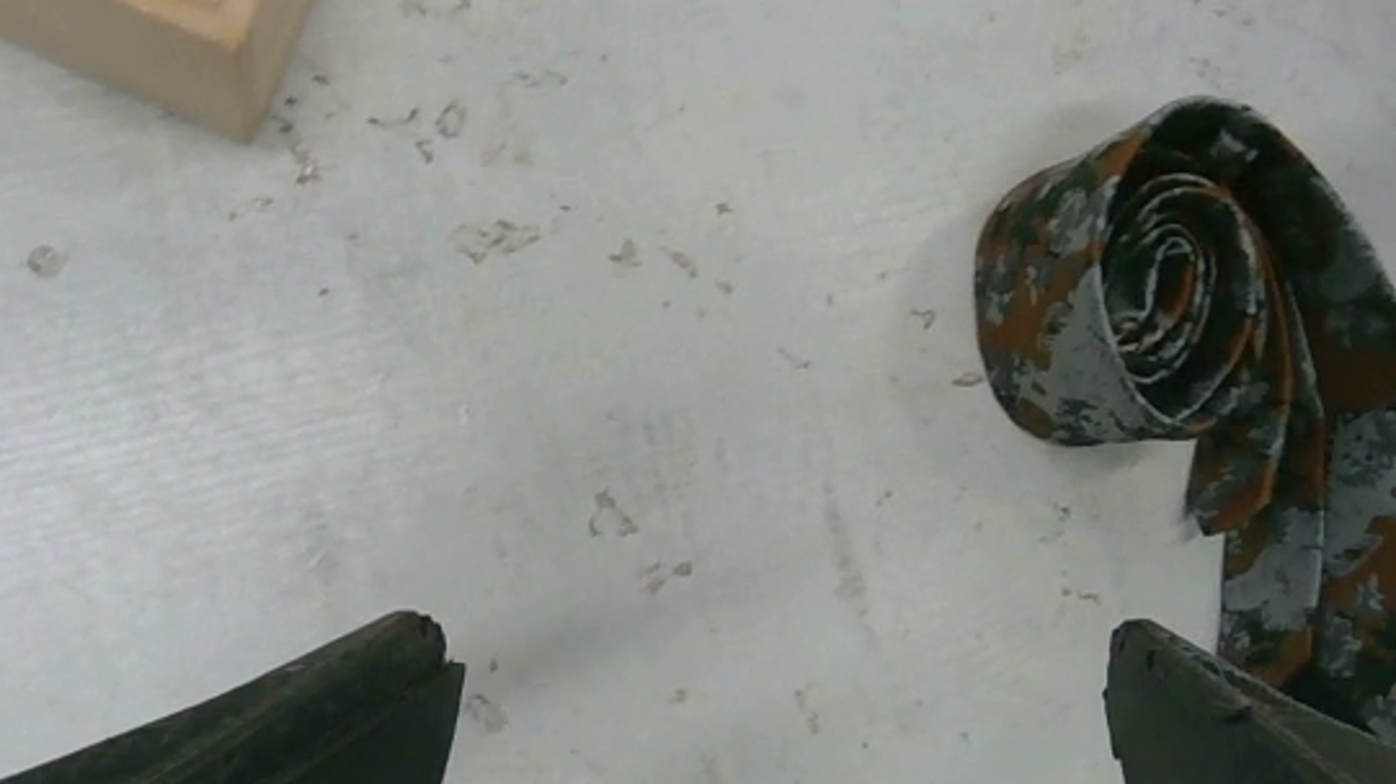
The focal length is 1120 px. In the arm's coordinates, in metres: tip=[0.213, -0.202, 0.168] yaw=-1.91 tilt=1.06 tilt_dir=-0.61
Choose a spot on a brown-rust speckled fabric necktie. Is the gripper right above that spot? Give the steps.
Brown-rust speckled fabric necktie: at (1185, 297)
Going straight down, the gripper lands at: (536, 634)
Offset right in the image ≈ 0.185 m
Offset up in the image ≈ 0.106 m
Image right, in the arm's axes = (cos(yaw), sin(yaw)) = (cos(-1.91), sin(-1.91)) = (-0.333, -0.943)
Image up, in the arm's axes = (-sin(yaw), cos(yaw)) = (0.943, -0.333)
Move = offset right * image right + offset up * image up = 0.185 * (-0.333, -0.943) + 0.106 * (0.943, -0.333) = (0.038, -0.210) m
Target = tip + move = (0.213, -0.202) + (0.038, -0.210) = (0.251, -0.412) m
Length of the move = sqrt(0.038^2 + (-0.210)^2) = 0.213 m
Lined up (within 0.02 m)? 0.213 >= 0.02, so no
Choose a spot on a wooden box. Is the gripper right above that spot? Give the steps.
Wooden box: at (161, 9)
Going straight down, the gripper lands at: (536, 634)
Offset right in the image ≈ -0.089 m
Offset up in the image ≈ 0.121 m
Image right, in the arm's axes = (cos(yaw), sin(yaw)) = (cos(-1.91), sin(-1.91)) = (-0.333, -0.943)
Image up, in the arm's axes = (-sin(yaw), cos(yaw)) = (0.943, -0.333)
Move = offset right * image right + offset up * image up = -0.089 * (-0.333, -0.943) + 0.121 * (0.943, -0.333) = (0.144, 0.044) m
Target = tip + move = (0.213, -0.202) + (0.144, 0.044) = (0.357, -0.158) m
Length of the move = sqrt(0.144^2 + 0.044^2) = 0.151 m
Lined up (within 0.02 m)? 0.151 >= 0.02, so no
